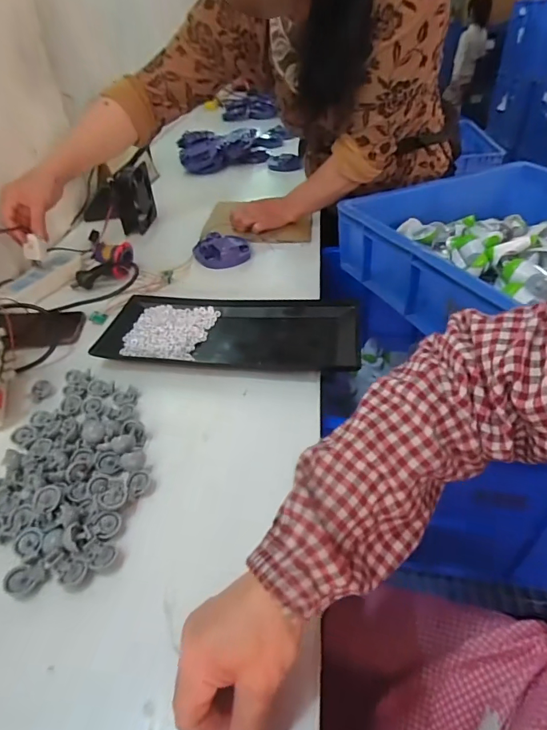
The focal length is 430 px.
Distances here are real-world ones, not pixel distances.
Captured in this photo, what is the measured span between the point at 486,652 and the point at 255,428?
325mm

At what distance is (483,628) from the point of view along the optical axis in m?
0.459

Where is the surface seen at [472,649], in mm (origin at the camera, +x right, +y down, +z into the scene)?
(205, 293, 440)

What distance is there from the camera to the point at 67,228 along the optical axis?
92.7cm

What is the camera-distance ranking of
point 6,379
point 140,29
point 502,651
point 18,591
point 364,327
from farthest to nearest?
point 140,29
point 364,327
point 6,379
point 502,651
point 18,591

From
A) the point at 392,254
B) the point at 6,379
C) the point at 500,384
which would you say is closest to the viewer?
the point at 500,384

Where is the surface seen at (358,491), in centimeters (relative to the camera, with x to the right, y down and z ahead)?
(5.8, 8.6, 28.9)

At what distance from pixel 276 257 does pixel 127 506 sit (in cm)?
52.6

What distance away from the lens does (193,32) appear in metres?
0.697

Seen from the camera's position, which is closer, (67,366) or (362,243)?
(67,366)

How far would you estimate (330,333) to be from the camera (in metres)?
0.587

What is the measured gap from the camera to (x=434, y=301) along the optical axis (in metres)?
0.590

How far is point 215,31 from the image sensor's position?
70.7cm

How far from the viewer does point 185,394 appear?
53.1cm

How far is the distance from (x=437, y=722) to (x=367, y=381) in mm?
560

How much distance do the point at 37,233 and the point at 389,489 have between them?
0.694 meters

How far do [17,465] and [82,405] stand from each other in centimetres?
9.5

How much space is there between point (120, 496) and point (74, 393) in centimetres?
17.9

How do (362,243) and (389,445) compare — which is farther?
(362,243)

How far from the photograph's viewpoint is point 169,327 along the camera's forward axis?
1.998 feet

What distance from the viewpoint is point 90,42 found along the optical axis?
3.777 feet

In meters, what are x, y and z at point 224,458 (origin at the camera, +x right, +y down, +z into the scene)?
(-0.053, 0.101, 0.460)

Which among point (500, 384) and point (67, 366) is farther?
point (67, 366)
